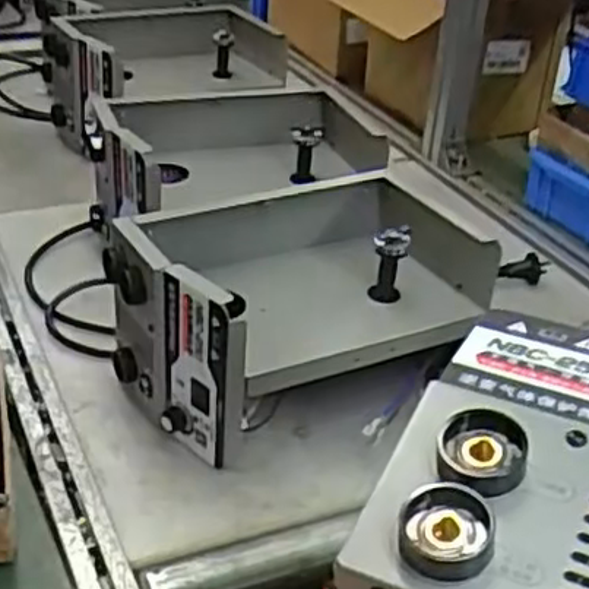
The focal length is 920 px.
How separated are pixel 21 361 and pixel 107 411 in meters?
0.116

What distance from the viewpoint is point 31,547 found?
0.632 m

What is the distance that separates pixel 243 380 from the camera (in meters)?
0.685

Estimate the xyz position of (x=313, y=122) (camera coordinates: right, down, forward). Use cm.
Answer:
(2.0, -18.5, 100.7)

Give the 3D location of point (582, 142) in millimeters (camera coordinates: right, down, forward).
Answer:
(328, -172, 1077)

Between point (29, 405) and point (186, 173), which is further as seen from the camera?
point (186, 173)

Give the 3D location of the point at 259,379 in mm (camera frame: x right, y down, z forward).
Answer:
(-27, 65, 701)

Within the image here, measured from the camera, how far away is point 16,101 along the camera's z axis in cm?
136.6

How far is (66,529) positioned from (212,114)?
53.0 cm

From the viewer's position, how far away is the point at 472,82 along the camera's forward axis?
4.341ft

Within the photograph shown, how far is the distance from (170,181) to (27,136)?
37.9cm

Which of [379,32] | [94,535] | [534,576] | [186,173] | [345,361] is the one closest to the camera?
[534,576]

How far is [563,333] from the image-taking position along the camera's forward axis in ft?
1.309

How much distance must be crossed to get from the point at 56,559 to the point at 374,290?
352 mm

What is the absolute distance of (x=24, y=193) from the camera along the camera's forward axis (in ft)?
3.832

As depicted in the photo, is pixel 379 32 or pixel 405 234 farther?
pixel 379 32

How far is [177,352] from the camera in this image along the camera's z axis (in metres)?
0.711

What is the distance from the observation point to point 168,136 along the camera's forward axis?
3.438 ft

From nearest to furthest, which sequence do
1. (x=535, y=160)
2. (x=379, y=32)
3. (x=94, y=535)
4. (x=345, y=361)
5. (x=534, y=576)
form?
(x=534, y=576) < (x=94, y=535) < (x=345, y=361) < (x=535, y=160) < (x=379, y=32)

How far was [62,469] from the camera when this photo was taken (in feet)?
2.330

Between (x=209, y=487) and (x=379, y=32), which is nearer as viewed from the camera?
(x=209, y=487)

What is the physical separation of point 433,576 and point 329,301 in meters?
0.526

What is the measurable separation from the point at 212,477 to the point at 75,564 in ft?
0.433
